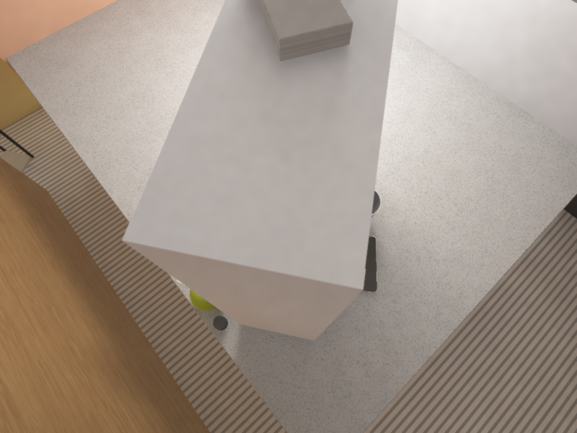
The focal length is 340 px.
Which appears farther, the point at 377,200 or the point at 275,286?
the point at 377,200

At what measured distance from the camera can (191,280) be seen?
1.135 feet

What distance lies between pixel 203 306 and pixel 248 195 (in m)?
0.559

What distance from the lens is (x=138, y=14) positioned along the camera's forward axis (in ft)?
3.998

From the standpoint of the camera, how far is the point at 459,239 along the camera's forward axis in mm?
865

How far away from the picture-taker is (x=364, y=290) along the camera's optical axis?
0.809 m

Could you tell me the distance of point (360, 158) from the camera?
0.889 ft

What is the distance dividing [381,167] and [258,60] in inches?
27.65

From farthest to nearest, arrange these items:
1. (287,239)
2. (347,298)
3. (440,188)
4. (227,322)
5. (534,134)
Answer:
(534,134)
(440,188)
(227,322)
(347,298)
(287,239)

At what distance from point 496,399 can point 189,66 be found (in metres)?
1.629

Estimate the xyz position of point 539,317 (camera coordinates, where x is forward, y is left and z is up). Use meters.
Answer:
(1.383, -1.026, -0.412)

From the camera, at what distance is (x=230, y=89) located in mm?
301

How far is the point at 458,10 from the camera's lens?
0.990m

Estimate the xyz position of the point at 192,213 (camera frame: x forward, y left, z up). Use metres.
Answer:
(0.254, 0.072, 0.002)

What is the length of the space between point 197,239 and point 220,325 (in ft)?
1.884

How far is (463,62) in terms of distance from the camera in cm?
107.9

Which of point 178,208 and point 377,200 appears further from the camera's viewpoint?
point 377,200

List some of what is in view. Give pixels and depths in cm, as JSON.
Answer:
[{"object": "cap", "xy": [220, 322], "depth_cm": 76.6}]
